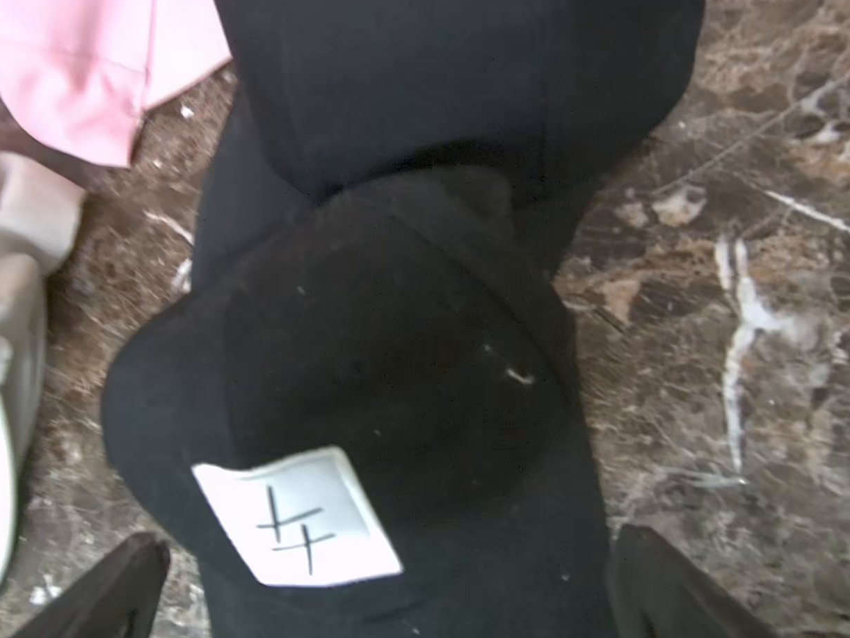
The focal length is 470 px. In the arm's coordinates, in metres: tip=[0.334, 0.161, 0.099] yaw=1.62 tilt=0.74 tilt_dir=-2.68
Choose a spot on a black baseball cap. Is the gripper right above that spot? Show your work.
Black baseball cap: at (469, 19)
Where the gripper would land: (475, 479)
Gap right in the picture ≈ 0.016 m
Gap up in the picture ≈ 0.121 m
Picture right, in the arm's axes = (cos(yaw), sin(yaw)) = (cos(1.62), sin(1.62)) = (-0.049, 0.999)
Picture up, in the arm's axes = (-sin(yaw), cos(yaw)) = (-0.999, -0.049)
Move = gap right · picture right + gap up · picture up = 0.016 · (-0.049, 0.999) + 0.121 · (-0.999, -0.049) = (-0.122, 0.010) m
Target = tip + move = (0.334, 0.161) + (-0.122, 0.010) = (0.212, 0.171) m
Length of the move = √((-0.122)² + 0.010²) = 0.122 m
Lined up (within 0.02 m)? 0.122 ≥ 0.02, so no
